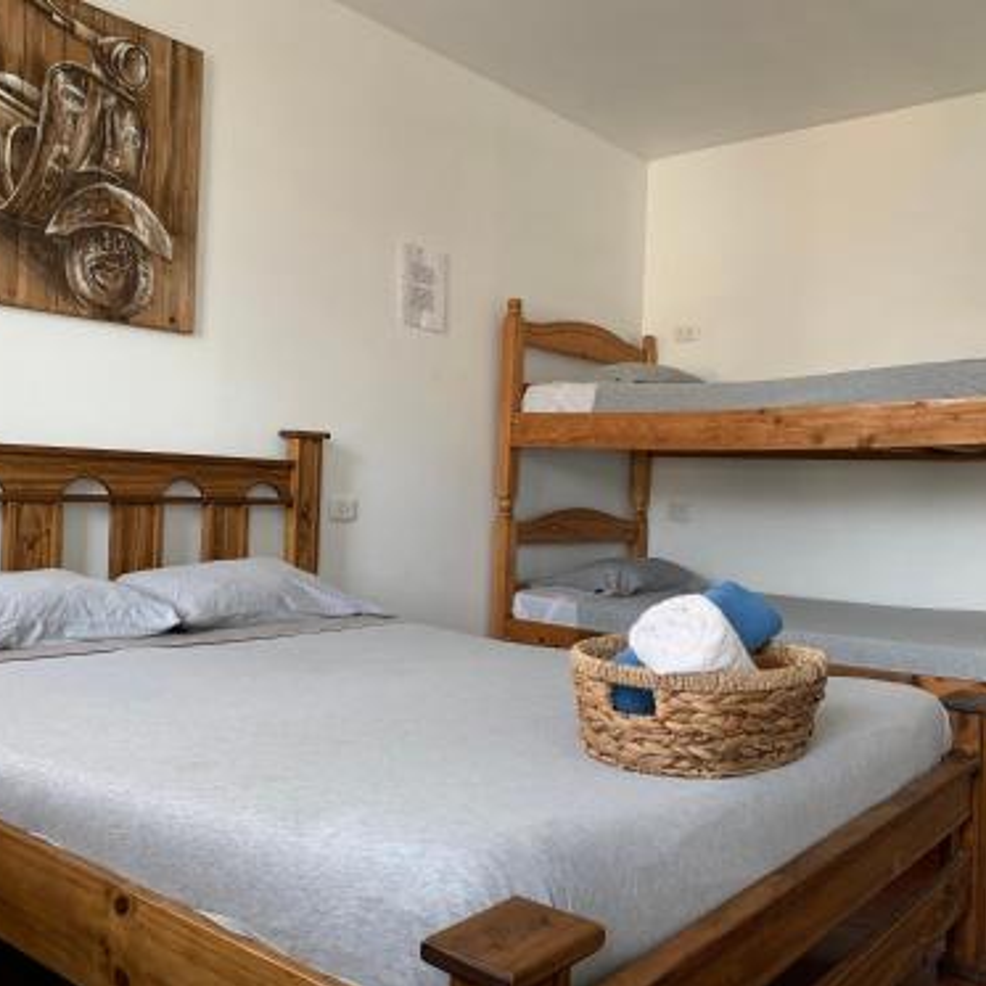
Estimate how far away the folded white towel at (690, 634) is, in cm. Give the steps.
Edges: (627, 647), (742, 641)
Physical size ≈ 14.0 cm
Apparent size = √((742 − 627)² + (647 − 641)²) = 115 px
Focal length ≈ 1010 px
Distance = focal length × physical size ÷ apparent size = 1010 × 14.0 ÷ 115 = 123.0 cm
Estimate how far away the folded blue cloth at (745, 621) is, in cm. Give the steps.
Edges: (720, 582), (768, 646)
Physical size ≈ 11.5 cm
Apparent size = √((768 − 720)² + (646 − 582)²) = 80 px
Distance = focal length × physical size ÷ apparent size = 1010 × 11.5 ÷ 80 = 145.2 cm
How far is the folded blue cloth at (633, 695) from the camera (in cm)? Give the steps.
Edges: (623, 649), (646, 716)
Physical size ≈ 8.7 cm
Apparent size = √((646 − 623)² + (716 − 649)²) = 71 px
Distance = focal length × physical size ÷ apparent size = 1010 × 8.7 ÷ 71 = 123.8 cm
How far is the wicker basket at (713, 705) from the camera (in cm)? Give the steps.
Edges: (571, 684), (826, 694)
Physical size ≈ 30.8 cm
Apparent size = √((826 − 571)² + (694 − 684)²) = 255 px
Distance = focal length × physical size ÷ apparent size = 1010 × 30.8 ÷ 255 = 122.0 cm
